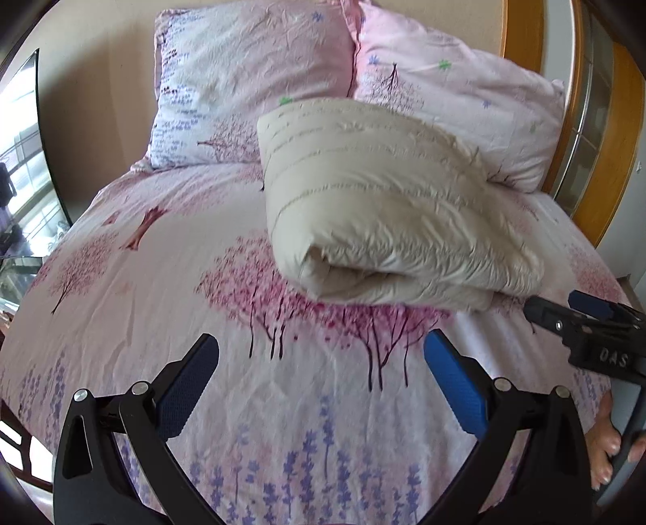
Query: Distance, the pink tree-printed bed sheet @ (170, 307) to the surface at (216, 213)? (Unit: mm)
Result: 148 mm
Query: Is the pink tree-printed bed sheet @ (170, 307) at less than 94 mm from the camera? (Y/N)
Result: N
Query: Could you estimate how far the surface at (378, 398) is from the camera? (Unit: mm)
Result: 145 mm
Query: Give an estimate of the distance between the surface at (347, 210) and the surface at (121, 242). (Unit: mm)
Result: 291 mm
Query: The surface at (477, 331) is how far from the camera? (Unit: mm)
Result: 182 mm
Query: Give the depth of the surface at (431, 145) relative to the camera. (Unit: mm)
Result: 183 mm
Query: The surface at (347, 210) and the surface at (121, 242): which of them is farther from the lens?
Result: The surface at (121, 242)
